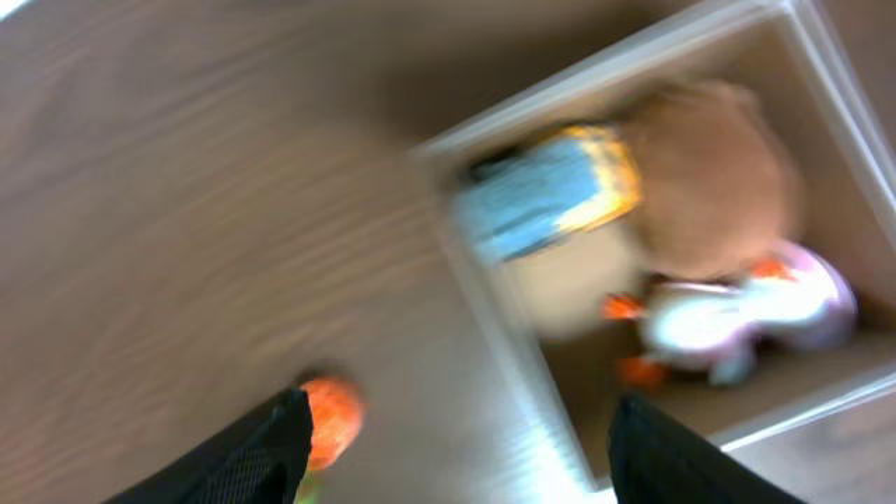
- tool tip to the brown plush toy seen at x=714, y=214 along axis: 5.4 inches
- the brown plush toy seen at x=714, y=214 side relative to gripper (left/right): right
